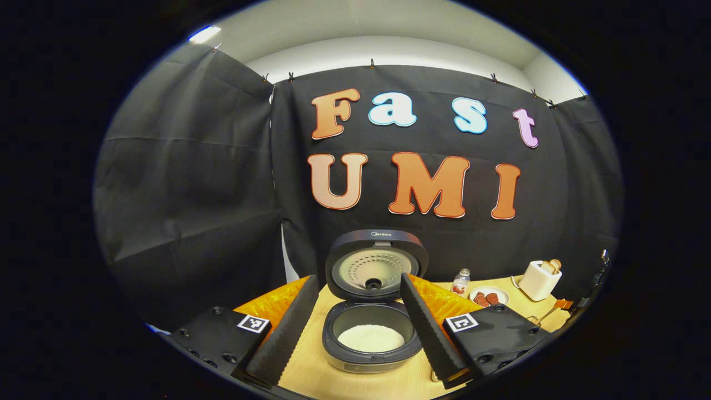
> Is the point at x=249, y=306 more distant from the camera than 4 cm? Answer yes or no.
yes
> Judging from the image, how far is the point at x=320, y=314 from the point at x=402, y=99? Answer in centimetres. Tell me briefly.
Around 116.8 cm, point to point.
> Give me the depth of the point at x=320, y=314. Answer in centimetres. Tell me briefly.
About 54.6 cm.
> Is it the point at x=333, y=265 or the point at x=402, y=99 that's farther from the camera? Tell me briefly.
Farther: the point at x=402, y=99
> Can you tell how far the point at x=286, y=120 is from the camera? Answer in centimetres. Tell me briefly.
It's 94.0 cm away.
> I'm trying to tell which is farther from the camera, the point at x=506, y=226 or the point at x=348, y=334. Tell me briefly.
The point at x=506, y=226 is further.
